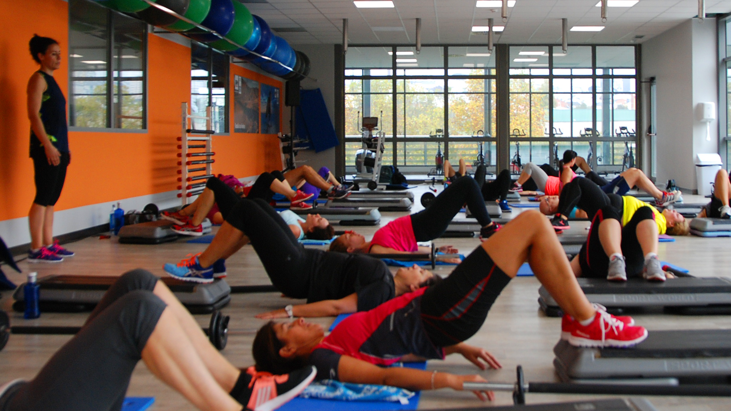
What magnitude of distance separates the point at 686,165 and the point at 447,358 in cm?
977

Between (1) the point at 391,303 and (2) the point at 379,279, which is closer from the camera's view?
(1) the point at 391,303

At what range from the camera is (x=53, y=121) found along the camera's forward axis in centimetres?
471

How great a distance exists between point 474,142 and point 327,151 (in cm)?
321

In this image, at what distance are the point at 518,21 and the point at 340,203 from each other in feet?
17.0

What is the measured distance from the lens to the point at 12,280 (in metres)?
4.05

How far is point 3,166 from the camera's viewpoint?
4.79 meters

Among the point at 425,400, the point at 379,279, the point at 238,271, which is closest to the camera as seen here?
the point at 425,400

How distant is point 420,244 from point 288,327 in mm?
3421

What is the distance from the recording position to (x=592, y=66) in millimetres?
12836

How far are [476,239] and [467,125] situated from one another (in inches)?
313

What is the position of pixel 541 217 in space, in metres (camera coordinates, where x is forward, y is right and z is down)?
(2.06, 0.60, 0.04)

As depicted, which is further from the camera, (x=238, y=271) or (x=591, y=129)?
(x=591, y=129)

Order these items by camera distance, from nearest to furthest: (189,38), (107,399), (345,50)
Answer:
(107,399)
(189,38)
(345,50)

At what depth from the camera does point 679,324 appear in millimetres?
2939

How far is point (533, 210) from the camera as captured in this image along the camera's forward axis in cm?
204

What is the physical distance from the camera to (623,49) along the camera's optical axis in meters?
13.1

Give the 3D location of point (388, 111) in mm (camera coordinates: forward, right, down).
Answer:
(13266, 503, -2051)

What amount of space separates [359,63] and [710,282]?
10.8 meters

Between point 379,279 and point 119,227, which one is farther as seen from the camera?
point 119,227

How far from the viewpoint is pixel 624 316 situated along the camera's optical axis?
2.37m

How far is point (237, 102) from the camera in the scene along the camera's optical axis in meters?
10.1

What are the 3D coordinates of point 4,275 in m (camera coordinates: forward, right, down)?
(3.71, -2.21, 0.43)
